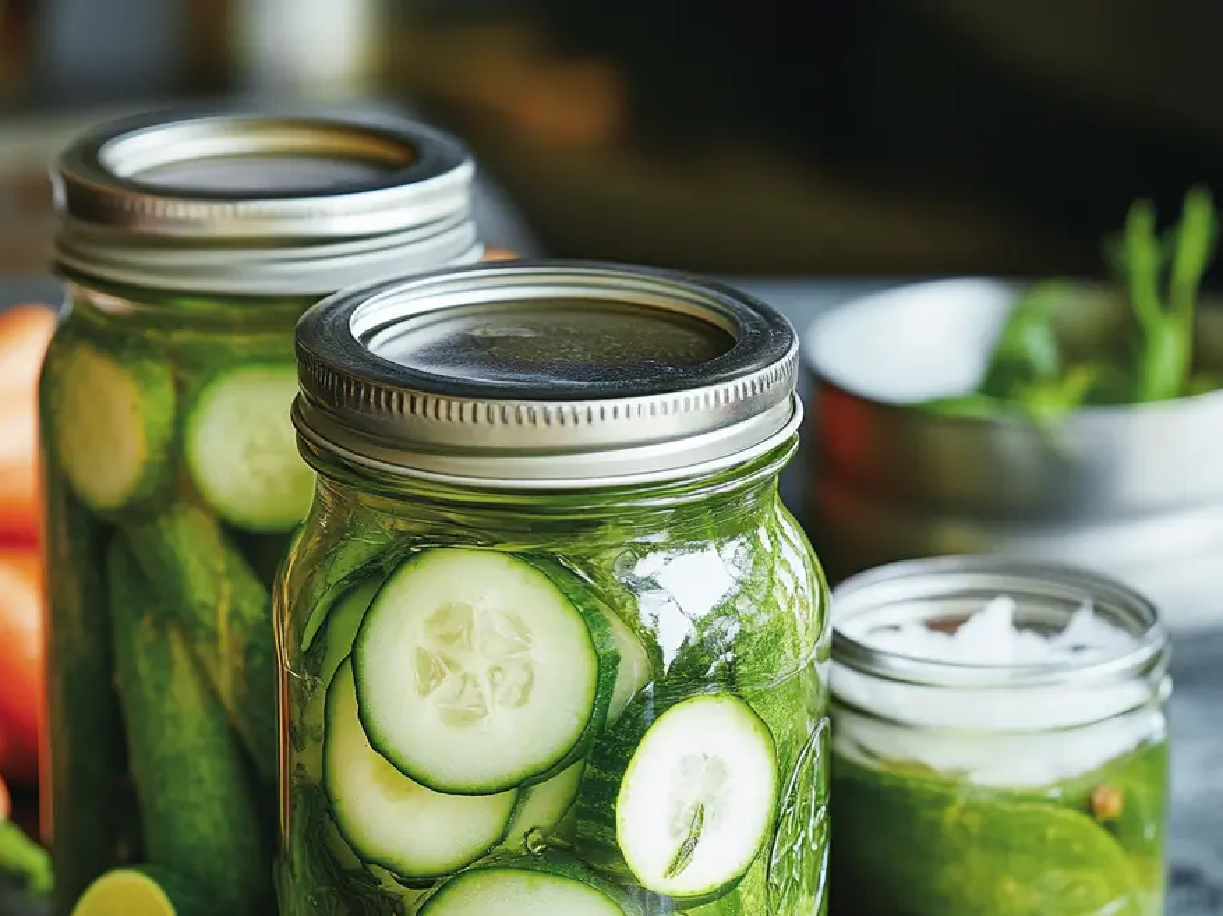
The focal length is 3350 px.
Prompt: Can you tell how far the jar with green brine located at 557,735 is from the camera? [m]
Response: 0.484 metres

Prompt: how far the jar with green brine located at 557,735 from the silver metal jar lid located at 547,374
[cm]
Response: 5.6 centimetres

